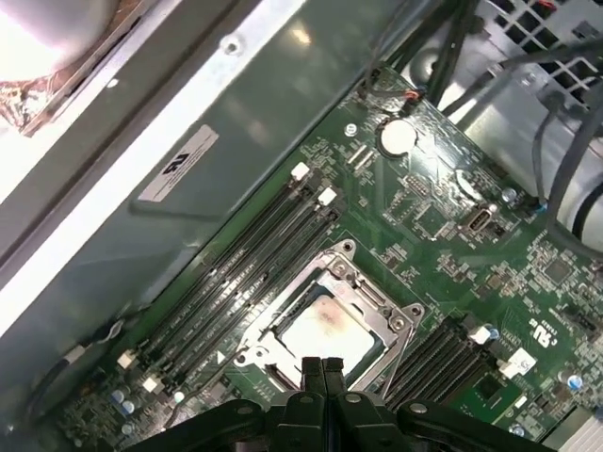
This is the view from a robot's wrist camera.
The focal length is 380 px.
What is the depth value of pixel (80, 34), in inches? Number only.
9.3
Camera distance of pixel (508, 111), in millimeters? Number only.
232
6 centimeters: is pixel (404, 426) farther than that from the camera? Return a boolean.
True
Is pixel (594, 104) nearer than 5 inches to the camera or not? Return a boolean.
False
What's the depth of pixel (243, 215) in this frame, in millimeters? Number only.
225
